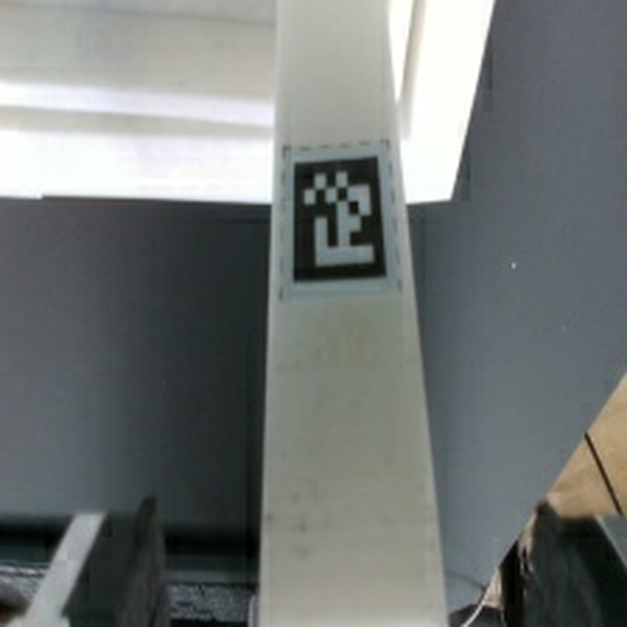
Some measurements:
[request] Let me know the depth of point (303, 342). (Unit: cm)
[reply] approx. 9.1 centimetres
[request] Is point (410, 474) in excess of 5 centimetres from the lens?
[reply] yes
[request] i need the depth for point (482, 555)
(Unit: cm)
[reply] approx. 48.6 centimetres
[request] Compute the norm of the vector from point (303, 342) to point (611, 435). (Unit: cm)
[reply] approx. 237.5 centimetres
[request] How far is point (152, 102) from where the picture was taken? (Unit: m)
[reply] approx. 0.165 metres
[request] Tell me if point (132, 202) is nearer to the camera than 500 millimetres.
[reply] yes
